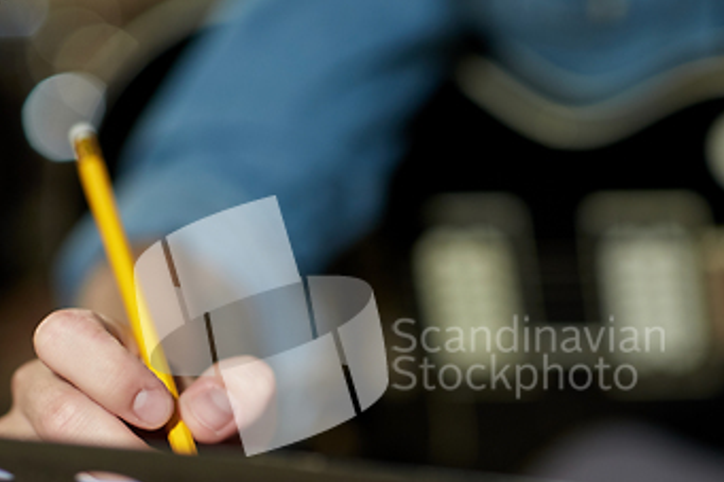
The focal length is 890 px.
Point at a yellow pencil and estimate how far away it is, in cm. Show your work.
Pixel: (122, 264)
Opposite edges: (79, 128), (185, 451)
Size in the image = √((185 − 79)² + (451 − 128)²) = 340 px
True size ≈ 14.5 cm
Depth = focal length × true size ÷ size in the image = 890 × 14.5 ÷ 340 = 38.0 cm
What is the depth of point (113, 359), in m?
0.372
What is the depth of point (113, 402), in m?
0.377
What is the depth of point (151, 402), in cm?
37.4
